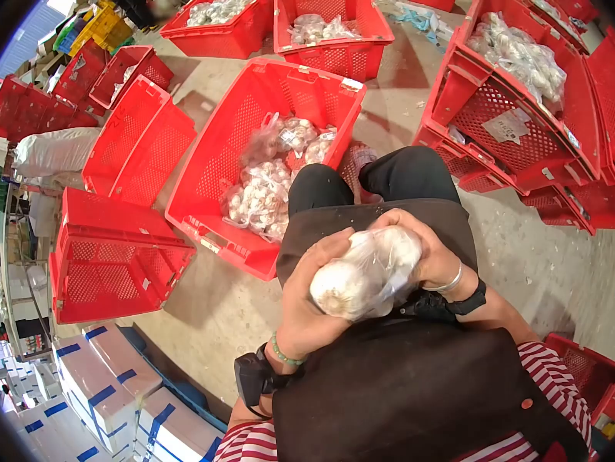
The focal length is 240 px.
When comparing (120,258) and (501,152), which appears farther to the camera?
(120,258)

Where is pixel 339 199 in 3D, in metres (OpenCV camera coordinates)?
(0.059, -0.059, 0.435)

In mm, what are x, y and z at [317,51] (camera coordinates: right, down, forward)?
(27, -631, 652)

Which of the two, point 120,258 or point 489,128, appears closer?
point 489,128

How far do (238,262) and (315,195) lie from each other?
304mm

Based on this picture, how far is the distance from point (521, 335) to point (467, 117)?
0.530 meters

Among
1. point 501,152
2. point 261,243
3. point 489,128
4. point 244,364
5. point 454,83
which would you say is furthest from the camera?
point 261,243

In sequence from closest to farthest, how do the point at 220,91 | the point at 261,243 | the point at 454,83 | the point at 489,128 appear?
the point at 454,83 → the point at 489,128 → the point at 261,243 → the point at 220,91

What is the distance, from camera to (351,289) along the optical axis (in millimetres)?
199

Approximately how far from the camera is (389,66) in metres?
0.857

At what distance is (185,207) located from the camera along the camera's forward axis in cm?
70.9

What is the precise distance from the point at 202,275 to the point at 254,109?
716 millimetres

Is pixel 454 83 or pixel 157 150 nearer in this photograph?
pixel 454 83

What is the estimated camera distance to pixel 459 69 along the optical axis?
0.306m

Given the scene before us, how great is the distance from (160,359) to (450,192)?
4.727ft

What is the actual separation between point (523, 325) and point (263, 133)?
0.944 meters

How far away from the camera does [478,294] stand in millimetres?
242

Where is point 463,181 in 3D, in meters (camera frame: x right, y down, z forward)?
(0.612, -0.199, 0.769)

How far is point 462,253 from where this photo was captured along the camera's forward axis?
36.3 centimetres

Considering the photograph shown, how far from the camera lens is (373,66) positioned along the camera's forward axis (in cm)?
77.3

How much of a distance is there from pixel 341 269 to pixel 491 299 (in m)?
0.230

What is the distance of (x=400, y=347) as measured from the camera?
0.218 meters

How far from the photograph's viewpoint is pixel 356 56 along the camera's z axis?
68.9 cm
